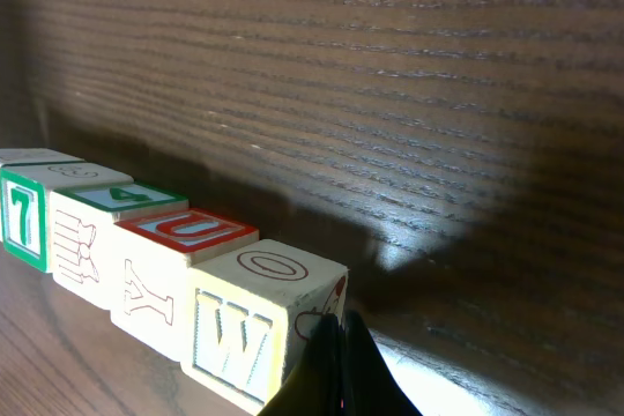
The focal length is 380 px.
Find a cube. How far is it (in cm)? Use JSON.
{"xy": [262, 290], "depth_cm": 8.3}
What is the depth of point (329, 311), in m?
0.093
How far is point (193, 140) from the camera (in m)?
0.121
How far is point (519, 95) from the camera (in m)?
0.077
